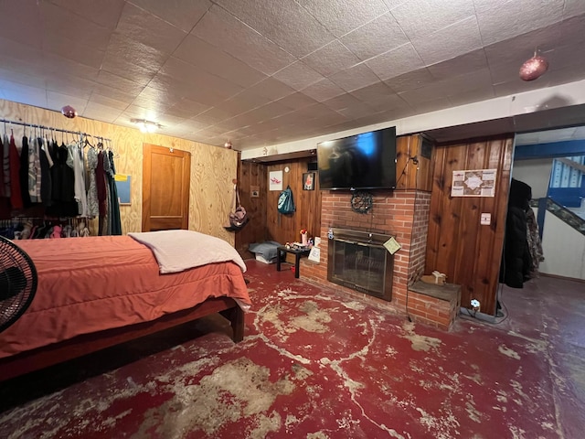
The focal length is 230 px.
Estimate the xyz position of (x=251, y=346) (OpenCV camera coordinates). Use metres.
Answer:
(-0.37, 1.14, 2.06)

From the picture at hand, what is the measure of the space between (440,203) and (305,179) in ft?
7.93

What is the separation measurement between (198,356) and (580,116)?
399cm

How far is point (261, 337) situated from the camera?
86.2 inches

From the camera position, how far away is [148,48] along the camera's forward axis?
5.36 feet

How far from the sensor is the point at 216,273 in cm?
195

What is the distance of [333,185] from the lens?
3.41m

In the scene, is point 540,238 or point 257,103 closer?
point 257,103

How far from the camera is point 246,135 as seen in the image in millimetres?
3865

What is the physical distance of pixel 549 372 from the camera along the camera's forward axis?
6.06 feet

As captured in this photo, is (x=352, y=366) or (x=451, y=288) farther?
(x=451, y=288)

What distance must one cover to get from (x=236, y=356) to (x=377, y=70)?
2606mm

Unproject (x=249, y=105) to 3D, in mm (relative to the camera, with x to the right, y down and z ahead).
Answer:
(-494, -1294, 2609)

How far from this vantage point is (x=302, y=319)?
2564mm

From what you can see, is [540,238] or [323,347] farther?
[540,238]

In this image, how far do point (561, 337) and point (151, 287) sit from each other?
3.91 m

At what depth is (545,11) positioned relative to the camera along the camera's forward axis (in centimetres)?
122

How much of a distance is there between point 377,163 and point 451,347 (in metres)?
2.08

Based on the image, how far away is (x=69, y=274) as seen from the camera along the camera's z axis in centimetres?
135

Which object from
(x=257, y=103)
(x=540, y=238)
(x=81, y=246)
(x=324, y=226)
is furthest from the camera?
(x=540, y=238)

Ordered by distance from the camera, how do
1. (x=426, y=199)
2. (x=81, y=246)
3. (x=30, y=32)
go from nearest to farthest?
(x=30, y=32)
(x=81, y=246)
(x=426, y=199)

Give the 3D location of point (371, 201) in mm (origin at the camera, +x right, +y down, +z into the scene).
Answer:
(1087, -245, 3154)

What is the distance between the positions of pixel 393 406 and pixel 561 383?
4.60ft
